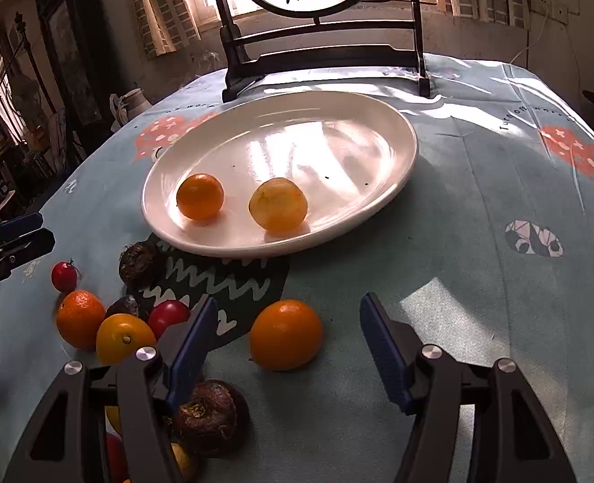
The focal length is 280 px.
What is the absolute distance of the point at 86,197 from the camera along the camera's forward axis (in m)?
0.315

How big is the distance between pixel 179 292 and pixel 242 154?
165 mm

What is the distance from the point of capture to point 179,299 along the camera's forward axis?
0.600 ft

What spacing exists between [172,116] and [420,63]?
435mm

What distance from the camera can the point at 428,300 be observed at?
0.142 meters

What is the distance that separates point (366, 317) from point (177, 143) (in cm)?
28.0

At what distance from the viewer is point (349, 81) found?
15.39 inches

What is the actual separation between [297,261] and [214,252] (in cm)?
5.4

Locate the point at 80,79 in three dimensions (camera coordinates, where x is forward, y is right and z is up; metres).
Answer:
(1.033, -1.296, 0.950)

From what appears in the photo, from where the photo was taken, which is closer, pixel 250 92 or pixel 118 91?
pixel 250 92

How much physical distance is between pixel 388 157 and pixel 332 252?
0.358ft

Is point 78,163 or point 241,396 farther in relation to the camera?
point 78,163

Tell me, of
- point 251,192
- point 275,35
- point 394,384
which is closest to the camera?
point 394,384

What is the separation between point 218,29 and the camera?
914 mm

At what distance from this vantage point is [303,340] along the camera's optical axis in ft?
0.404

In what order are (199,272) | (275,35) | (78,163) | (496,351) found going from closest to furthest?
(496,351), (199,272), (275,35), (78,163)

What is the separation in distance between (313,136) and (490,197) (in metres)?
0.189

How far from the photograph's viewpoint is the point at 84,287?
0.677 ft

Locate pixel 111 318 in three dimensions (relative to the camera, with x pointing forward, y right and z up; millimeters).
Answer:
(120, -100, -43)

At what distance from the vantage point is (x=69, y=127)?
128.6 centimetres

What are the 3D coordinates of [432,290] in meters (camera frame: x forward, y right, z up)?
(0.145, 0.079, -0.029)

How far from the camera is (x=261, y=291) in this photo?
0.577 ft
